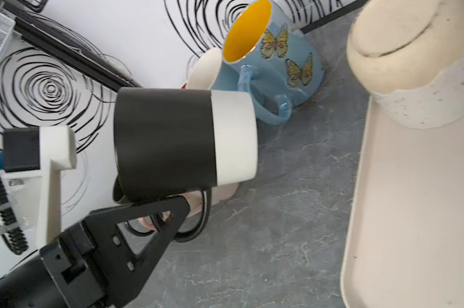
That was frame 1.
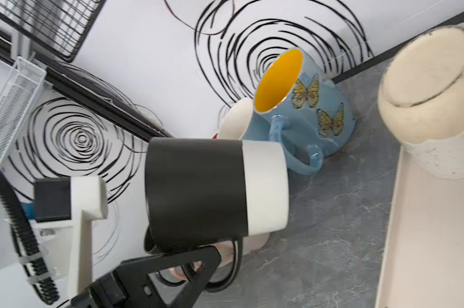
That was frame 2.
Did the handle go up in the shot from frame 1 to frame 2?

no

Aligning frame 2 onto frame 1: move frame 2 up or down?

up

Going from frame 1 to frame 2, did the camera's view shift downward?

no

